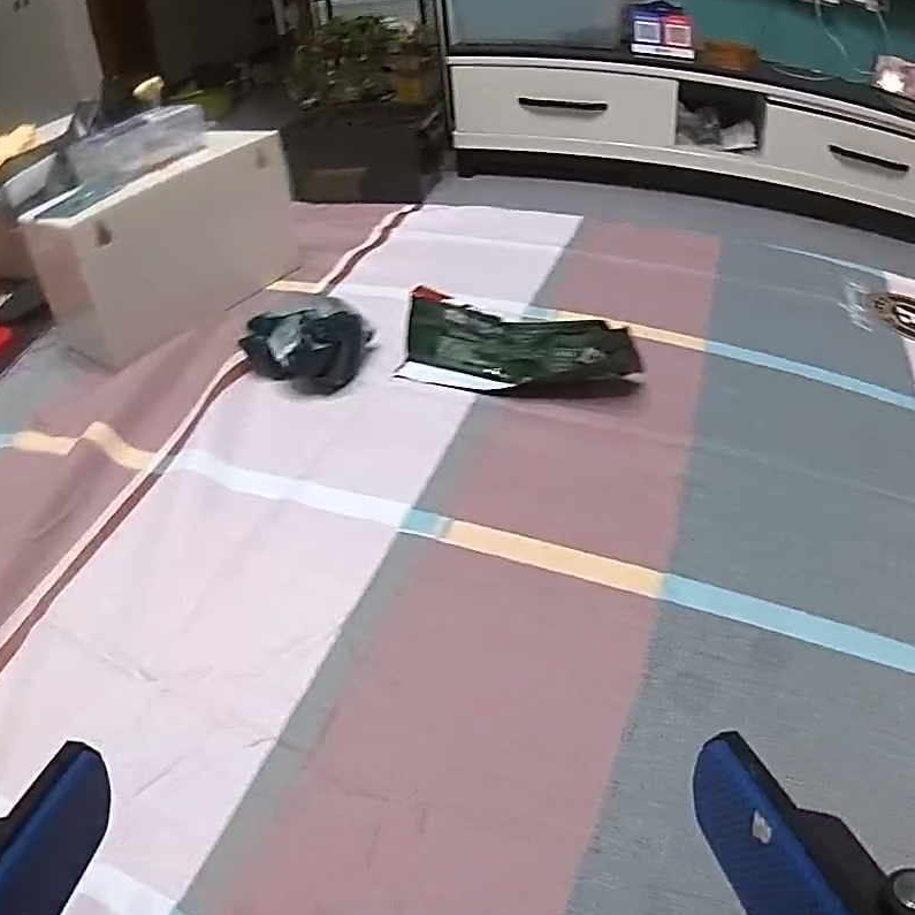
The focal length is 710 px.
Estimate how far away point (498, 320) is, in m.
0.38
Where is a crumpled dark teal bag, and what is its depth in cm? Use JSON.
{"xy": [307, 345], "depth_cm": 38.9}
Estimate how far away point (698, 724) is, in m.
0.25
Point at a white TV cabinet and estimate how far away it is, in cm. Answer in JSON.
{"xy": [762, 129], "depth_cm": 142.3}
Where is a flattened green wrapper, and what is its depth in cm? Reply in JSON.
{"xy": [515, 352], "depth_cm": 38.4}
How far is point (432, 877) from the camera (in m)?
0.22
